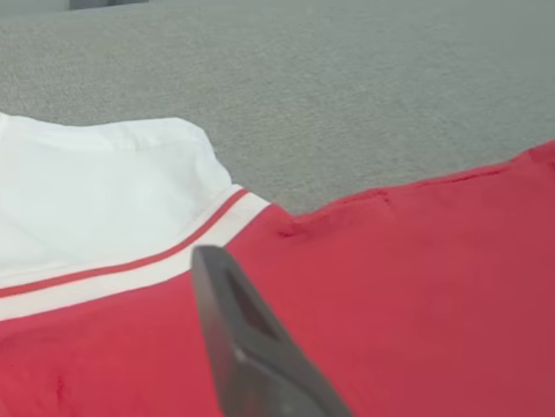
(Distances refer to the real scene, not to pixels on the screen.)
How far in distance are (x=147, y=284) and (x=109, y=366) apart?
4.1 centimetres

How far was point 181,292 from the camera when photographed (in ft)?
0.770

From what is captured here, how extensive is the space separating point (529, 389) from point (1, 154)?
258 millimetres

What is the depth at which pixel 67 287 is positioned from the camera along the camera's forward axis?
21.5 centimetres

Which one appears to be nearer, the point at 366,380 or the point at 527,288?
the point at 366,380

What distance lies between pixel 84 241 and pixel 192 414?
0.281 feet

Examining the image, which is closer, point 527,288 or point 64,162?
point 64,162

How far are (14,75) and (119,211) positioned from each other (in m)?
0.126

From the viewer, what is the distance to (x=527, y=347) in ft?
0.960

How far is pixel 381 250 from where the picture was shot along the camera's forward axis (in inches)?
11.68

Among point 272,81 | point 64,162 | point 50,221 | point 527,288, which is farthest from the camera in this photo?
point 272,81

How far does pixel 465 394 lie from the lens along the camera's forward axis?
0.865 feet

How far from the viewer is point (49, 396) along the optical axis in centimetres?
18.5

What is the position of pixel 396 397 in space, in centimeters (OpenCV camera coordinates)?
(4.6, 7.6, 24.9)

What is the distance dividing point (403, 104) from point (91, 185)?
221mm

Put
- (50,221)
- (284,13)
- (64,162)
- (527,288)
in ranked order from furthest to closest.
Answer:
(284,13) → (527,288) → (64,162) → (50,221)

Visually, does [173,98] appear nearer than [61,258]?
No

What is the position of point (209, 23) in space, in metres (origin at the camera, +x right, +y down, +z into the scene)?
(-0.048, -0.133, 0.415)

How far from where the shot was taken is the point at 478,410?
0.261 meters

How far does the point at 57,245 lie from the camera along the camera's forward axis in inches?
9.05

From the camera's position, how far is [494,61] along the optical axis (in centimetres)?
48.8

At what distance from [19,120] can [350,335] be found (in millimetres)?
189

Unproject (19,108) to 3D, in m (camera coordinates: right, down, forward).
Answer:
(-0.138, -0.056, 0.288)
